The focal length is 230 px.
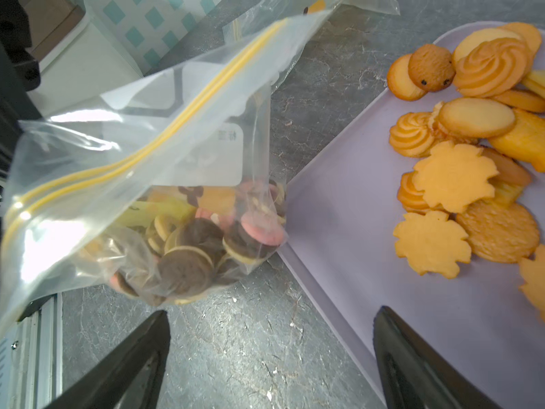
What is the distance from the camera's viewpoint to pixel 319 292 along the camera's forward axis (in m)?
0.190

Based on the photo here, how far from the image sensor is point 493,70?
0.533 ft

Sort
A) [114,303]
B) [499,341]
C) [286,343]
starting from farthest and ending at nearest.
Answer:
1. [114,303]
2. [286,343]
3. [499,341]

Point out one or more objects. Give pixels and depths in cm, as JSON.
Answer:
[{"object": "desk", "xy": [246, 336], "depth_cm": 19.9}, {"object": "lavender tray", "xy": [335, 247], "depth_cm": 19.7}]

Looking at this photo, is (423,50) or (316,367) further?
(423,50)

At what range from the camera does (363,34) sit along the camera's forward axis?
11.00 inches

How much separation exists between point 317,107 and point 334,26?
0.131m

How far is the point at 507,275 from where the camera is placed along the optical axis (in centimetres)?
15.1

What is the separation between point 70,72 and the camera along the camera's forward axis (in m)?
0.343

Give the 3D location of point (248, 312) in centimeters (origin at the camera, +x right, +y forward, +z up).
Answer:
(-2.1, 20.6, -8.9)

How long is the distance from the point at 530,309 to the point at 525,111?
0.407 ft

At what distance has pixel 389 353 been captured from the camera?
87 mm

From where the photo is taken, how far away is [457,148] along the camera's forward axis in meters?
0.154

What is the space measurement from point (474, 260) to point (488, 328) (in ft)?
0.127

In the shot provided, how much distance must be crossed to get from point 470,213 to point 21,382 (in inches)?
19.68

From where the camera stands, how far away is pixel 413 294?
0.544 ft

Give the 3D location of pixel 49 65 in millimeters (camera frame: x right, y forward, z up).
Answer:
(-331, 325, 192)

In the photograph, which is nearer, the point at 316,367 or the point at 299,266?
the point at 316,367
